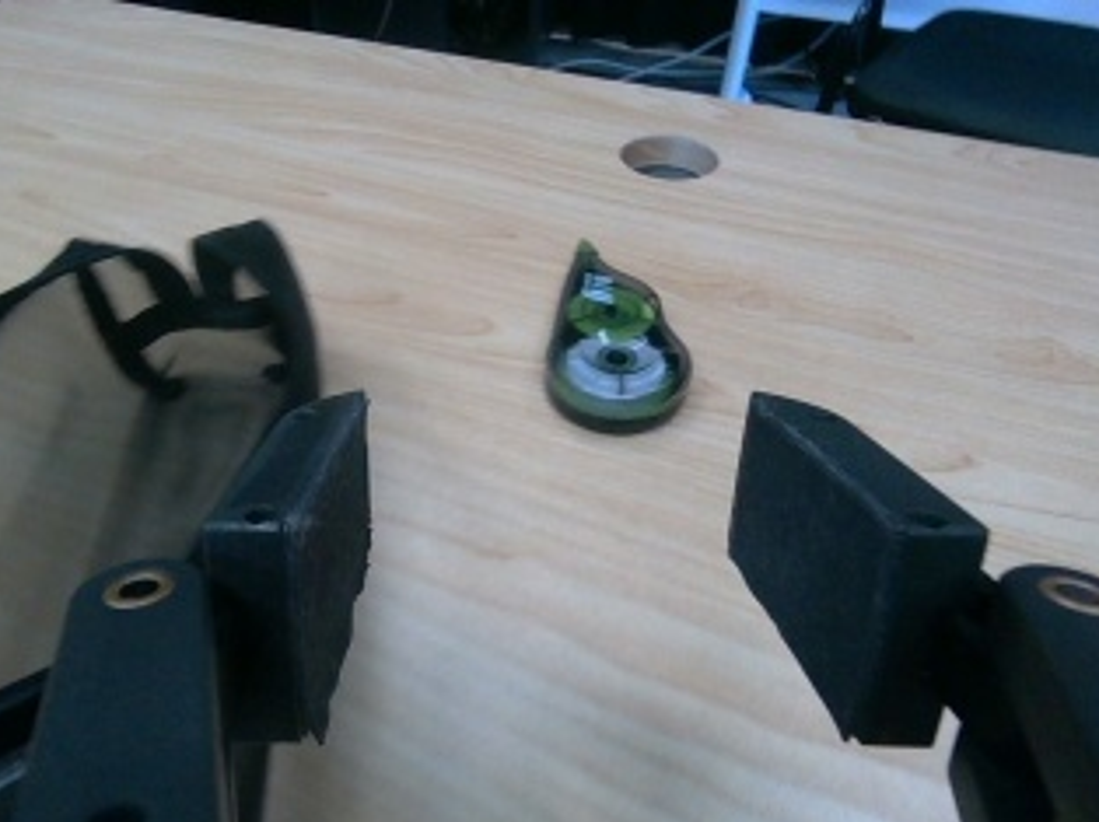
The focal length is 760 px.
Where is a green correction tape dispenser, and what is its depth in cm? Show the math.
Location: (617, 355)
Edge pixels: (554, 327), (687, 360)
Apparent size = √((687 − 554)² + (360 − 327)²) = 137 px
Actual size ≈ 4.7 cm
Distance = focal length × actual size ÷ apparent size = 760 × 4.7 ÷ 137 = 26.1 cm
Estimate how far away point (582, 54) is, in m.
2.077
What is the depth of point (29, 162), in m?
0.399
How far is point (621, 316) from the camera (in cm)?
27.3
